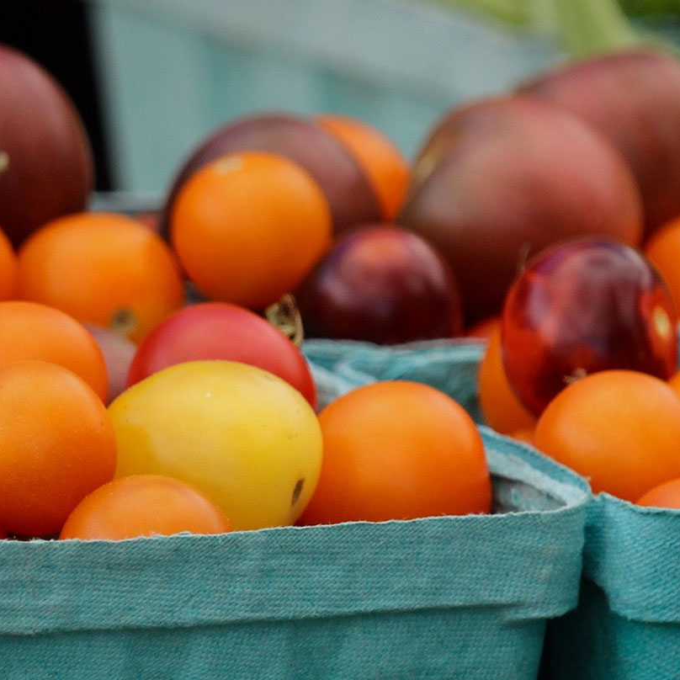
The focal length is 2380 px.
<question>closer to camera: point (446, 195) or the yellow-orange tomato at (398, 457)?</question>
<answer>the yellow-orange tomato at (398, 457)</answer>
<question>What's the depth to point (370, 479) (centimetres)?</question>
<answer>37.8cm</answer>
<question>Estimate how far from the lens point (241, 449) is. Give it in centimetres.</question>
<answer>36.4cm</answer>
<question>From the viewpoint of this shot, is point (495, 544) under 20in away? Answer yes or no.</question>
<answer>yes</answer>
